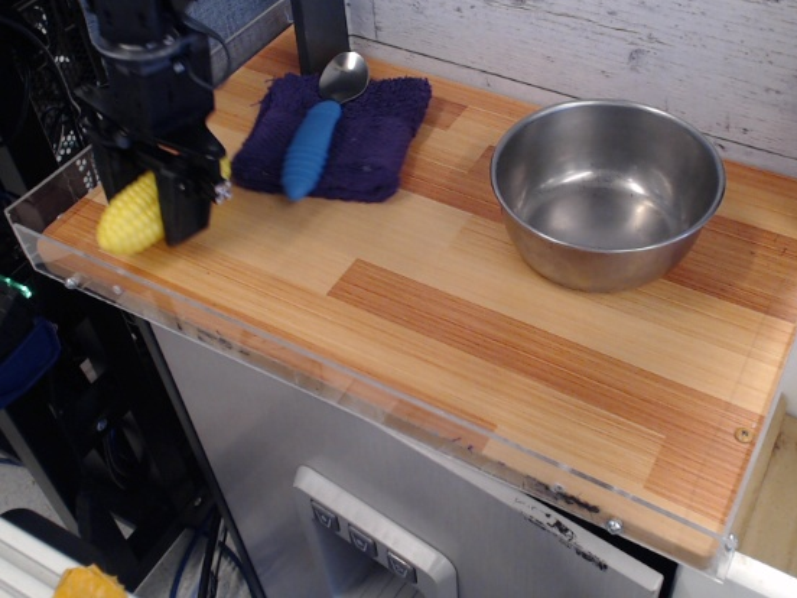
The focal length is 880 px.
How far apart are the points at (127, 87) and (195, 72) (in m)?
0.036
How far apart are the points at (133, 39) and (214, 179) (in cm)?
7.7
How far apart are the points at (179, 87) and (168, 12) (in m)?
0.040
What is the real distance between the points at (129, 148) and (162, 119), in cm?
3.7
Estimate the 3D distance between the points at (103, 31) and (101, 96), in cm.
6.1
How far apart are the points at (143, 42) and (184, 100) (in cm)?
4.1
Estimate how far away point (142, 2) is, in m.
0.410
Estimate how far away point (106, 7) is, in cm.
41.2
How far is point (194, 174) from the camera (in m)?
0.451
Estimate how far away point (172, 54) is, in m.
0.437
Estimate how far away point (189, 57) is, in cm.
44.8
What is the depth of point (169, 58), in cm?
43.7
